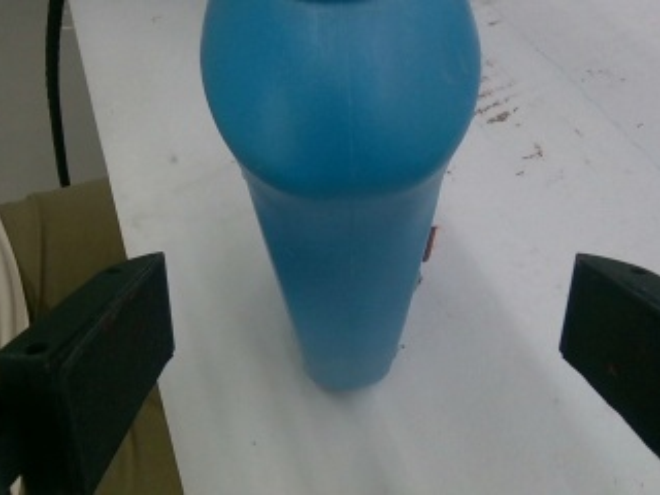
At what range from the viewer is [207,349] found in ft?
0.723

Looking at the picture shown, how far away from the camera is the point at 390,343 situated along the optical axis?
0.523ft

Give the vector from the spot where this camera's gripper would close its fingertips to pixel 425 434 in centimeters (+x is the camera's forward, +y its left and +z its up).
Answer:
(8.7, -3.5, -7.7)

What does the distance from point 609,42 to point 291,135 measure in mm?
343

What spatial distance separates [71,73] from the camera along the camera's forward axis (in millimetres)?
1349

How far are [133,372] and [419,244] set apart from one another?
0.066 metres

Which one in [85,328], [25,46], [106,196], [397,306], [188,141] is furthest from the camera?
[25,46]

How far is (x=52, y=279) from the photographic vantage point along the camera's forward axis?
39.2cm

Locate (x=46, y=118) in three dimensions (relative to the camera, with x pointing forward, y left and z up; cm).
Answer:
(142.0, 91.4, 41.6)

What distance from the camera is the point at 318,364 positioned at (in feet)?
0.562

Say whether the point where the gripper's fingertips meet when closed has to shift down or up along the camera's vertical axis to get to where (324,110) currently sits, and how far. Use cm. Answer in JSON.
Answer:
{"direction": "up", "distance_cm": 2.7}

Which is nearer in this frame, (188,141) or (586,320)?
(586,320)

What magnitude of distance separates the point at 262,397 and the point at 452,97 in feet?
0.568

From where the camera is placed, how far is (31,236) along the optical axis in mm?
397

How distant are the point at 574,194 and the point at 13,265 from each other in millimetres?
423

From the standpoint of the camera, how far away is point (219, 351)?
0.721 ft

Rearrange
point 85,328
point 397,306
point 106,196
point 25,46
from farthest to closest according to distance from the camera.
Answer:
point 25,46 → point 106,196 → point 397,306 → point 85,328

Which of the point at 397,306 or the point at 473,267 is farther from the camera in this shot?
the point at 473,267

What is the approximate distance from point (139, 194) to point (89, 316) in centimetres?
21.7

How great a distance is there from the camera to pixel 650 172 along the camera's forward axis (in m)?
0.262

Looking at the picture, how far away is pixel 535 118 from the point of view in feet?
0.932

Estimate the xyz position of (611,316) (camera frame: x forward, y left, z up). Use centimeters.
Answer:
(8.4, -5.2, -1.3)

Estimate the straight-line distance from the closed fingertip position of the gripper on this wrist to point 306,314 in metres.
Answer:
0.025

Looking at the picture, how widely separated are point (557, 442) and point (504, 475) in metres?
0.029

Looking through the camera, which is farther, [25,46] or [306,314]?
[25,46]

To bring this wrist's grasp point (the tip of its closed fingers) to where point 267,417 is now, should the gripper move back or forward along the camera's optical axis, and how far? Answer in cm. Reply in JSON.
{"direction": "forward", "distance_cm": 9.2}

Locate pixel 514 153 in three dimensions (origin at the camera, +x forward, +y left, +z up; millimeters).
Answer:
(271, -111, 57)
